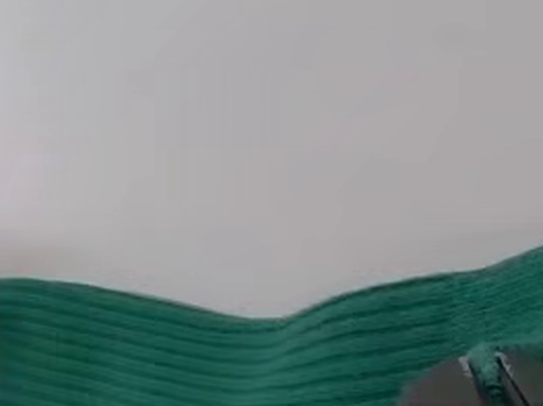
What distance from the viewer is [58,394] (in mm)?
179

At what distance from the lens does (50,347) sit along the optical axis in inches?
7.30

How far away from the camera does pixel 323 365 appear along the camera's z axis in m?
0.123

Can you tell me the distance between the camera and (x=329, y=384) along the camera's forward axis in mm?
121

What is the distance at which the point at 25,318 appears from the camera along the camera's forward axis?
7.62 inches

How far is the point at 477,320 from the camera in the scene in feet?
0.363

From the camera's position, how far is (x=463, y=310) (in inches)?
4.40

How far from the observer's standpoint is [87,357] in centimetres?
17.5
